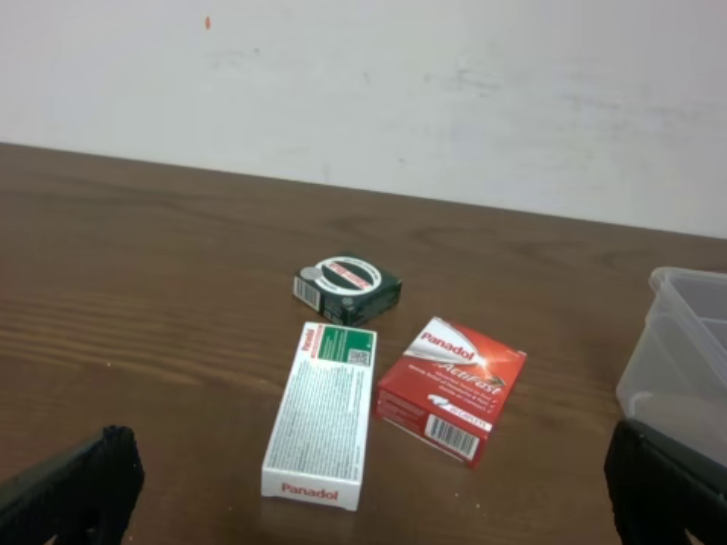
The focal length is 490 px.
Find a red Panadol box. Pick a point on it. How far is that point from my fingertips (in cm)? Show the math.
Where the fingertips would meet: at (357, 449), depth: about 9.5 cm
Red Panadol box: at (446, 384), depth: about 30.1 cm
Forward = object depth - fingertip depth = 30.1 - 9.5 = 20.6 cm
Right of the fingertips: about 5.2 cm
Down from the fingertips: about 3.3 cm
Distance = sqrt(forward^2 + right^2 + down^2) = sqrt(20.6^2 + 5.2^2 + 3.3^2) = 21.5 cm
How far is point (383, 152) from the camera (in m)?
0.580
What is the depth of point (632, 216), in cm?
60.7
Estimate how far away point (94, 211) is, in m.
0.488
